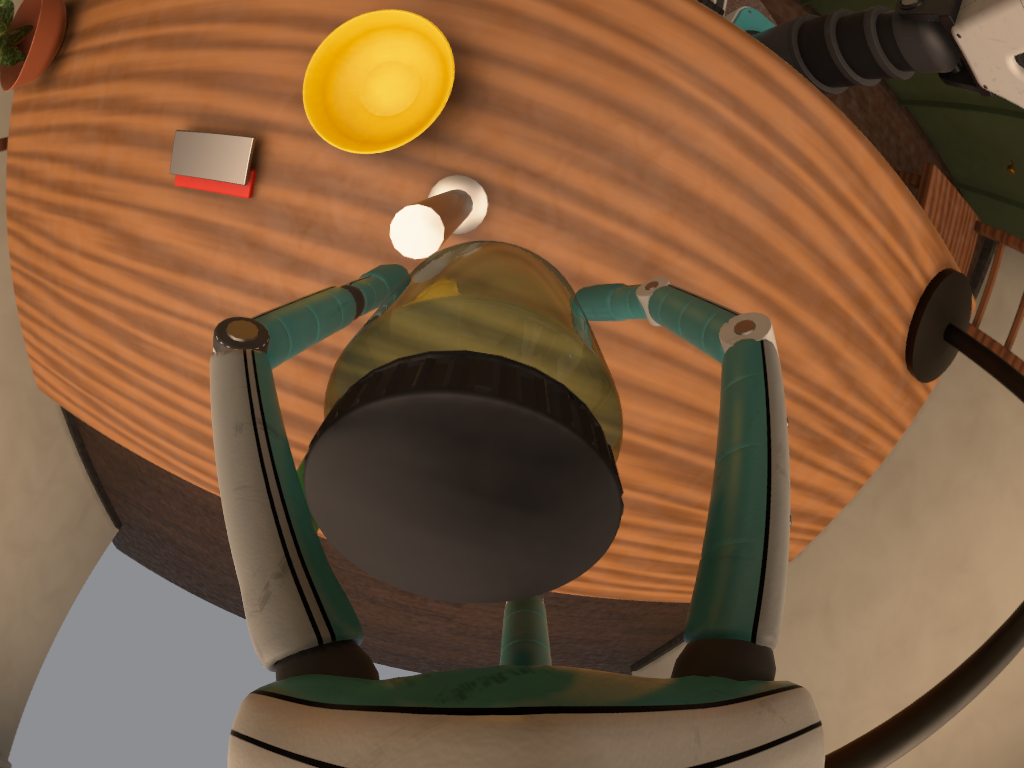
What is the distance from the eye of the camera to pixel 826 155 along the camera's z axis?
304 mm

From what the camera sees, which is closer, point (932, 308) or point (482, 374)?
point (482, 374)

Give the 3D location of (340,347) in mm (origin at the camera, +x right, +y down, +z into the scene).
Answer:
(-205, -44, 440)

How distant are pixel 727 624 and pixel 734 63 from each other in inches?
18.71

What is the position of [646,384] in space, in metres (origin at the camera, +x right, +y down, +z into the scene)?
(0.166, 0.001, 0.467)

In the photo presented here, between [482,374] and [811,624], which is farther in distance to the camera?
[811,624]

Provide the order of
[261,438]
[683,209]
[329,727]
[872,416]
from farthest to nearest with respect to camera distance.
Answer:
[872,416] → [683,209] → [261,438] → [329,727]

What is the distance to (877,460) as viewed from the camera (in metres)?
0.562

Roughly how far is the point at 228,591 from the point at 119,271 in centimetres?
365.0

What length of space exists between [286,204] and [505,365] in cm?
40.8

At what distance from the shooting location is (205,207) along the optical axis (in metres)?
0.339

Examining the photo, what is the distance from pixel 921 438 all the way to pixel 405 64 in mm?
2826

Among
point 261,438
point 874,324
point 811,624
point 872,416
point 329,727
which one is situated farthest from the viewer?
point 811,624

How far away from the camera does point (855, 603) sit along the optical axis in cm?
147.3

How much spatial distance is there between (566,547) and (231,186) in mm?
477

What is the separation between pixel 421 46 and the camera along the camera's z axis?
26.1 cm

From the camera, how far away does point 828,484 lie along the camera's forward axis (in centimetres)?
58.6

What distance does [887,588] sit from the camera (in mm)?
1303

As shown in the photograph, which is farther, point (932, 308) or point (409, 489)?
point (932, 308)

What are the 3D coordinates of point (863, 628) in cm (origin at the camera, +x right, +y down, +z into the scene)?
(208.0, 144.7, 133.2)

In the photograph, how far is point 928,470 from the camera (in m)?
1.301

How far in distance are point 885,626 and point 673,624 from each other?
1766 millimetres

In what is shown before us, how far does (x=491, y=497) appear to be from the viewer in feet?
0.281
